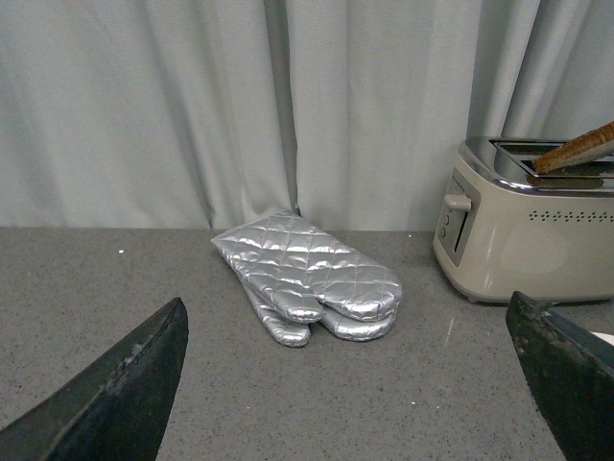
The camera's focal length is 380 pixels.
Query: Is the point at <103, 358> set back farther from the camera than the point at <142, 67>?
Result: No
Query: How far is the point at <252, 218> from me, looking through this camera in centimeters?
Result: Judging by eye, the point at <252, 218> is 66.4 centimeters from the camera.
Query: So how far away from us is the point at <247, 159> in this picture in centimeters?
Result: Measured from the camera, the point at <247, 159> is 59.5 centimeters away.
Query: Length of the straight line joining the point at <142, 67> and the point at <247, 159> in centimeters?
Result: From the point at <142, 67> to the point at <247, 159> it is 18.9 centimeters.
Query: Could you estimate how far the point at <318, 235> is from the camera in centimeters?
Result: The z-distance from the camera to the point at <318, 235> is 58.8 centimeters.
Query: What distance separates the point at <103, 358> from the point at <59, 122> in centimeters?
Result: The distance of the point at <103, 358> from the point at <59, 122> is about 61.8 centimeters.
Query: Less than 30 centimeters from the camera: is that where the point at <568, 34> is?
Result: No
